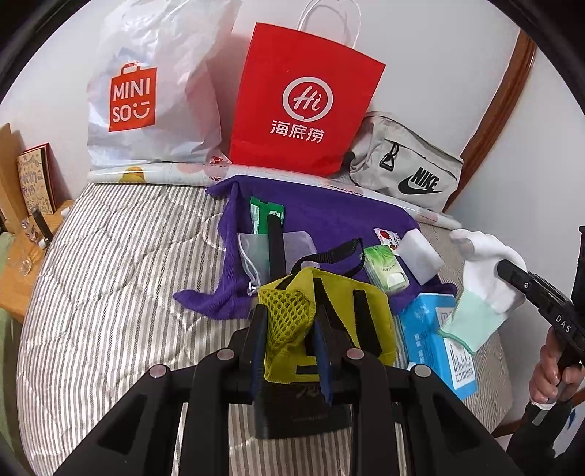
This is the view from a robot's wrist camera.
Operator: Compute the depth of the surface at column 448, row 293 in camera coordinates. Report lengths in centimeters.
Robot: About 29.0 centimeters.
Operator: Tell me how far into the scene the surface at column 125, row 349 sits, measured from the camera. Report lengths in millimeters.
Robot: About 170 millimeters.
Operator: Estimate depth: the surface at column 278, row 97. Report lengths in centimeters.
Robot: About 30.2 centimeters.
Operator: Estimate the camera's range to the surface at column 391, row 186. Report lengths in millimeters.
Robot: About 435 millimeters.
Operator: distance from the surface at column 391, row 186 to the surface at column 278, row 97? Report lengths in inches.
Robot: About 11.5 inches.
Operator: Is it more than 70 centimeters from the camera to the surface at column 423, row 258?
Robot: No.
